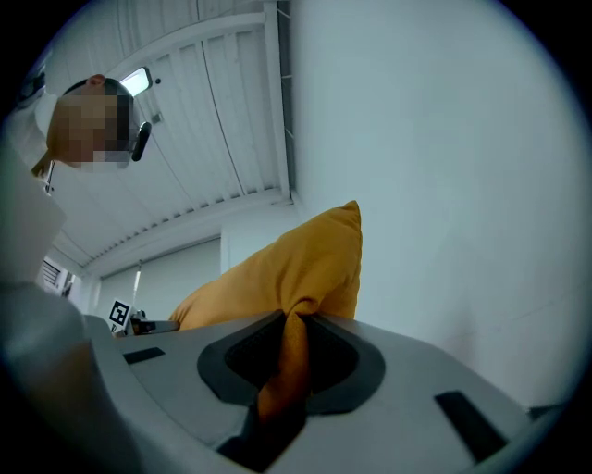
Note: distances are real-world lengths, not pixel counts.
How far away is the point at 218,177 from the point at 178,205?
0.752m

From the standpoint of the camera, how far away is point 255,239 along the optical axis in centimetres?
155.6

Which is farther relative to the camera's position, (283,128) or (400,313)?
(283,128)

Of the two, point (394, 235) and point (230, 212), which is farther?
point (230, 212)

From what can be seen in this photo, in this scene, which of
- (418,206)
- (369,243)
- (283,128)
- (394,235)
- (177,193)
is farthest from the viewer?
(177,193)

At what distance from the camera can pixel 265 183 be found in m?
1.825

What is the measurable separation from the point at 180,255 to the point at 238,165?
150.5cm

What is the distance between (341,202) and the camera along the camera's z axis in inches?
31.30

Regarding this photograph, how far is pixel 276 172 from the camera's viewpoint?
1.734 meters

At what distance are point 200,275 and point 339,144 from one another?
1912mm

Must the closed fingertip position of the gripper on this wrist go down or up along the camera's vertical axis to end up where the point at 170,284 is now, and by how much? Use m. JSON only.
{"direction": "down", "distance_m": 0.571}

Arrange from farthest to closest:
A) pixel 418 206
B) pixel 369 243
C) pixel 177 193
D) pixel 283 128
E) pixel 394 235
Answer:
pixel 177 193 > pixel 283 128 > pixel 369 243 > pixel 394 235 > pixel 418 206

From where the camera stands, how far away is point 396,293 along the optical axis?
0.503 m

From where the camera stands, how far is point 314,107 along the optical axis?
2.342ft

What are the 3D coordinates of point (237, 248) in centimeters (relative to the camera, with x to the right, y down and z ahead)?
(-64.9, 12.0, 150.3)

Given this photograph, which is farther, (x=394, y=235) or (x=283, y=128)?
(x=283, y=128)

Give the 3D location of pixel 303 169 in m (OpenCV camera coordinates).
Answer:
(0.089, -0.687, 1.326)

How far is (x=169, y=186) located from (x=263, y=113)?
55.91 inches

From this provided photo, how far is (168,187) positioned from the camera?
136.1cm

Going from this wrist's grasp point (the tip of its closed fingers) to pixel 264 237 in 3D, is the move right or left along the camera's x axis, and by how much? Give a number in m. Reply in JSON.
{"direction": "left", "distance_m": 0.344}

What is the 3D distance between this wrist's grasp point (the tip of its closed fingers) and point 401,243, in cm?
51.4

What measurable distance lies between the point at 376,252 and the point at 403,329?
0.382 metres

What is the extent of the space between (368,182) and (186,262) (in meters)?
2.190

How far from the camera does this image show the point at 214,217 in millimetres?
1687

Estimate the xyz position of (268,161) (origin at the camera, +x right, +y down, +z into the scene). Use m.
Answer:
(-0.323, -0.940, 1.581)

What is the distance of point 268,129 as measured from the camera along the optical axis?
1.265m

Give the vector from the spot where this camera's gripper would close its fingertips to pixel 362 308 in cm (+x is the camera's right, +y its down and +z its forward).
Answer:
(45.3, 41.8, 71.3)
